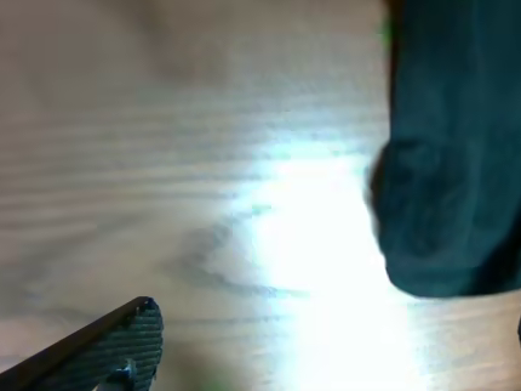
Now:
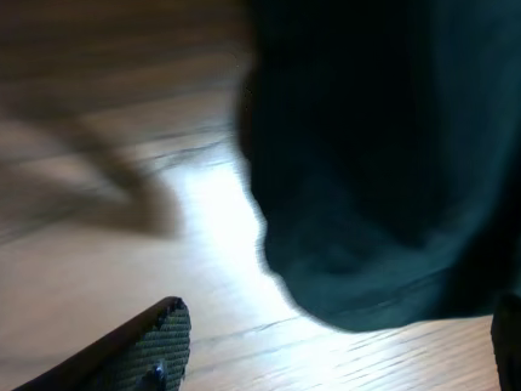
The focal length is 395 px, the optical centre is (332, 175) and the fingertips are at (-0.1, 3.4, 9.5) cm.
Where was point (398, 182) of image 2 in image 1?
[451, 210]
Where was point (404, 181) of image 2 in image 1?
[455, 210]
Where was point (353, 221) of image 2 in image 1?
[425, 226]
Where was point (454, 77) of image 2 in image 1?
[488, 158]
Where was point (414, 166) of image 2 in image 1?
[461, 203]
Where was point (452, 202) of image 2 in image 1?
[481, 225]
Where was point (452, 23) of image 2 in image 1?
[489, 131]
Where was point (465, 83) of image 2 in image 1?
[494, 162]
